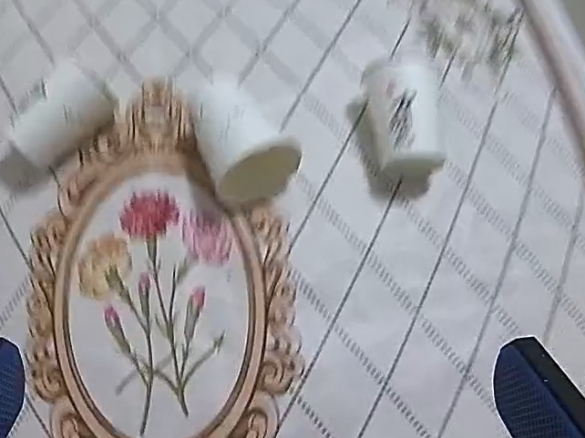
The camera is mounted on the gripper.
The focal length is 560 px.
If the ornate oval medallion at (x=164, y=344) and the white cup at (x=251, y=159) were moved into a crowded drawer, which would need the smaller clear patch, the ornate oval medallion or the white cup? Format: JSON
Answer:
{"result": "the white cup"}
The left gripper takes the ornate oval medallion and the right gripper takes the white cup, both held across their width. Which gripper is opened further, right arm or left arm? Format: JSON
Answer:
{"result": "left arm"}
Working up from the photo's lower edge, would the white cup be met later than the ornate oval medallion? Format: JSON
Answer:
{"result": "yes"}
